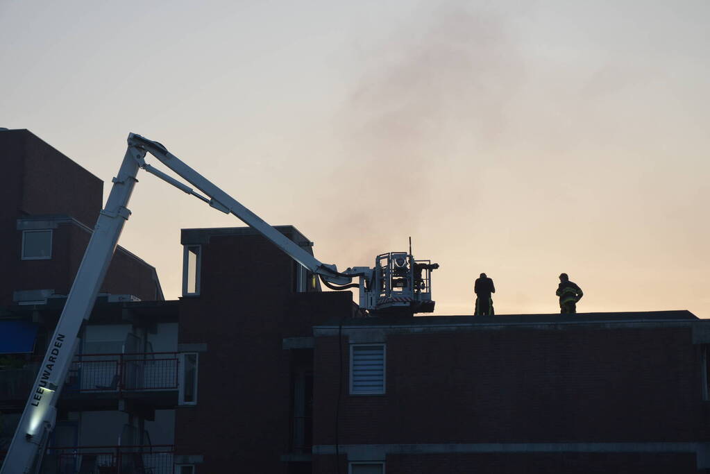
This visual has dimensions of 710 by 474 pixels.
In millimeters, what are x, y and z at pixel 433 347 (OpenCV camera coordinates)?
(2328, 3276, 33469)

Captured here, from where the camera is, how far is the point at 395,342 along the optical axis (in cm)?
3372

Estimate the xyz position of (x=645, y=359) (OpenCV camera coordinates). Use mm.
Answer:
(8355, 3518, 32469)

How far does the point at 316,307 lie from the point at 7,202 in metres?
19.8

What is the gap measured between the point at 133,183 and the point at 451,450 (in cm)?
1289

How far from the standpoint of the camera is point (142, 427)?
4247 cm

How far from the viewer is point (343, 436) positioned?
33.2 meters

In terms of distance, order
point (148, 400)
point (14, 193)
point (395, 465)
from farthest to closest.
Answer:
1. point (14, 193)
2. point (148, 400)
3. point (395, 465)

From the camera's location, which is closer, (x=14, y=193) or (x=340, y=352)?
(x=340, y=352)

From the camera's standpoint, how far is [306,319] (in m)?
37.3

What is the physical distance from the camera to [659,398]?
32.2 meters

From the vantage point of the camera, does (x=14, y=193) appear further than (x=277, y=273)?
Yes

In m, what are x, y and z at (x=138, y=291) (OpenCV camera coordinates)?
(-10.95, 2.74, 57.00)

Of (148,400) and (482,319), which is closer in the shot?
(482,319)

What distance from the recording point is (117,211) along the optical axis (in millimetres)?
34688

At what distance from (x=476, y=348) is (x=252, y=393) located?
803 cm

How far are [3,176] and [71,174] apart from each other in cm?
489

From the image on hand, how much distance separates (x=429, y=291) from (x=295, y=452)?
22.6ft

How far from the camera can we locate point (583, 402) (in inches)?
1277

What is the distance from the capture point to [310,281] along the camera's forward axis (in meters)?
40.4

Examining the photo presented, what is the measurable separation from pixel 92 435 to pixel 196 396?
7356mm

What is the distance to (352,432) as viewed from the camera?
33.2m

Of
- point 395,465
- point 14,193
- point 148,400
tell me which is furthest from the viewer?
point 14,193
